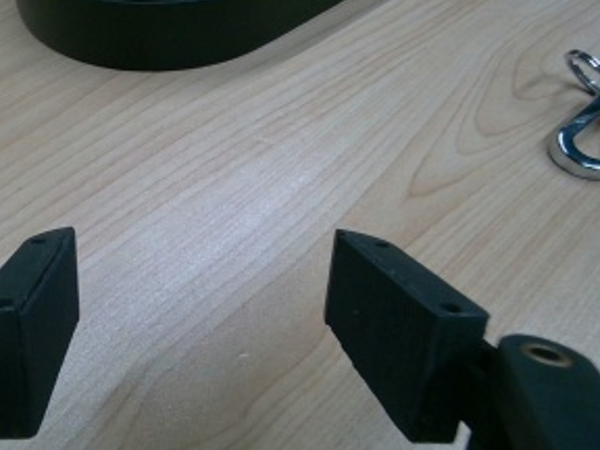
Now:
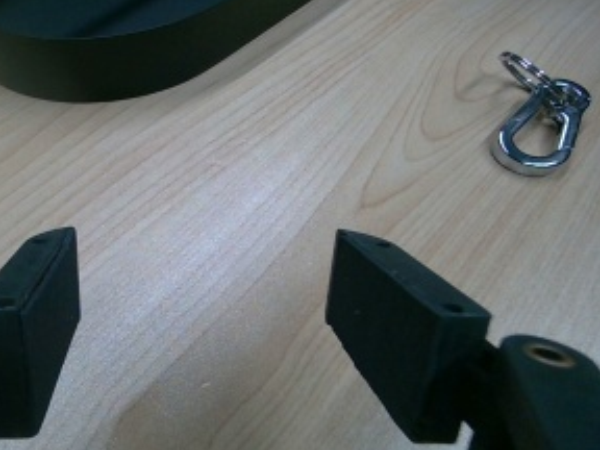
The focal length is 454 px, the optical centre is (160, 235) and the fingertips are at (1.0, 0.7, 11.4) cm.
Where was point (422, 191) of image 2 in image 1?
[473, 185]
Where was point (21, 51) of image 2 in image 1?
[71, 12]
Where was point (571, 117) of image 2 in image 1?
out of view
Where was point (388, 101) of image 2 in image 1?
[443, 93]
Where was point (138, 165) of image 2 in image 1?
[184, 136]
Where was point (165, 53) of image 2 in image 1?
[219, 26]
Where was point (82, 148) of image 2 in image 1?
[128, 115]
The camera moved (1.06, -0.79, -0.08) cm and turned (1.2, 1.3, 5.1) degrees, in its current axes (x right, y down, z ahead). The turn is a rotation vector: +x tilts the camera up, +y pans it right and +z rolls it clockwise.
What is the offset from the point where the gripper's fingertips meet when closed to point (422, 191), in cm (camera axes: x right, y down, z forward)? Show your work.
In image 1: (473, 185)
Lens distortion: small
With the camera's turn undone = (473, 185) rotated by (-1.2, -1.3, -5.1) degrees = (452, 169)
Disparity in x = 452 - 422 = 30 px
Pixels from centre = 452 - 160 = 292 px
Depth = (focal length * move right - pixels from centre * move ahead) / disparity = (454 * 1.06 - 292 * (-0.08)) / 30 = (481.24 - (-23.36)) / 30 = 504.6 / 30 = 16.8 cm
Right of the camera = (x - centre x) * depth / focal length = (422 - 160) * 16.8 / 454 = 9.7 cm
Down from the camera = (y - centre y) * depth / focal length = (191 - 235) * 16.8 / 454 = -1.6 cm
From the fingertips = (right, down, depth) - fingertips = (9.7, -1.6, 16.8) - (1.0, 0.7, 11.4) = (8.7, -2.3, 5.4) cm
If I closed now, would that point be between the fingertips? no
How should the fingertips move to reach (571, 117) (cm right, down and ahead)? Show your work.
In image 1: out of view, so can't triangulate
Depth: about 16.5 cm
Right of the camera: about 15.1 cm
Down from the camera: about -4.3 cm
From the fingertips = (right, down, depth) - fingertips = (15.1, -4.3, 16.5) - (1.0, 0.7, 11.4) = (14.1, -5.0, 5.1) cm
If I closed now, would that point be between the fingertips? no
